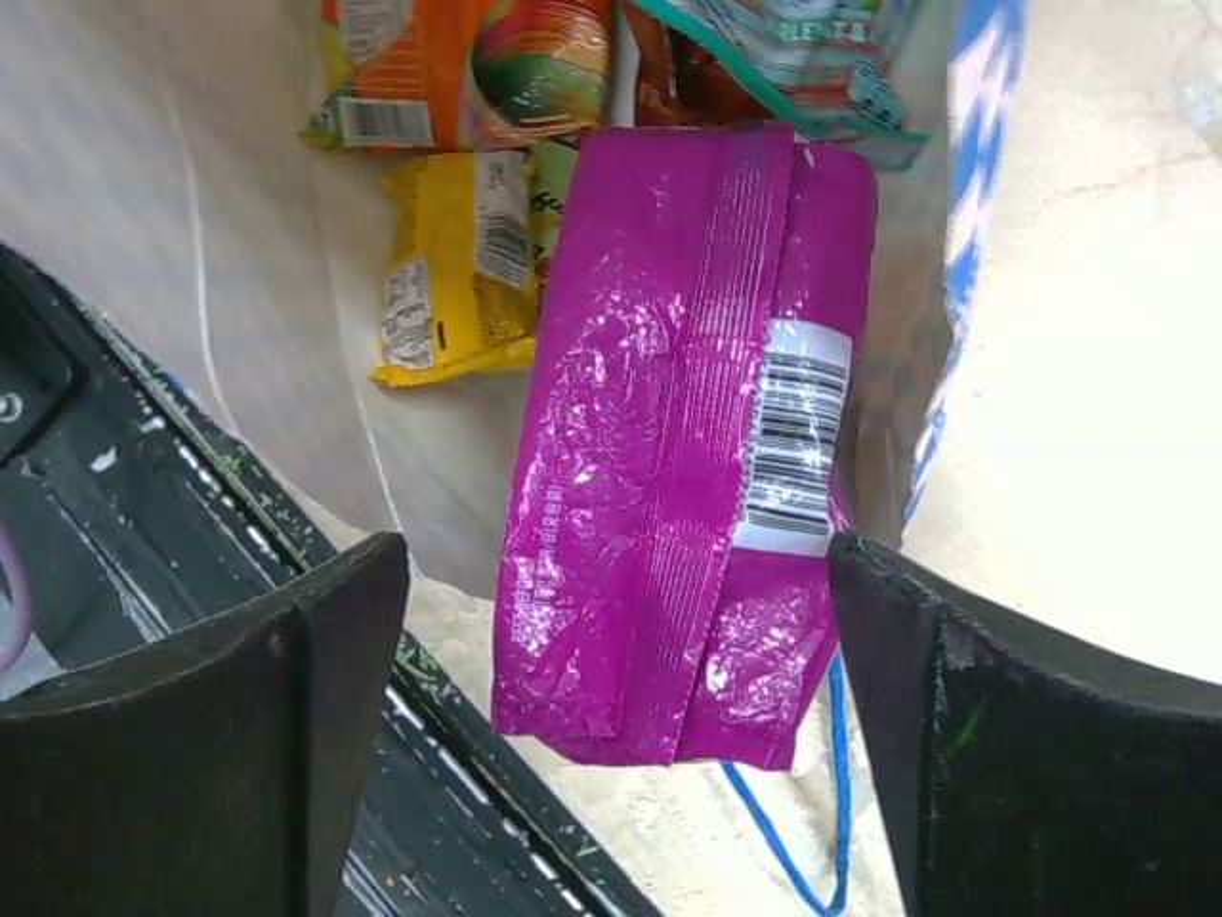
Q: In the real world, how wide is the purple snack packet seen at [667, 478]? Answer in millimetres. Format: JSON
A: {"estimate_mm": 65}
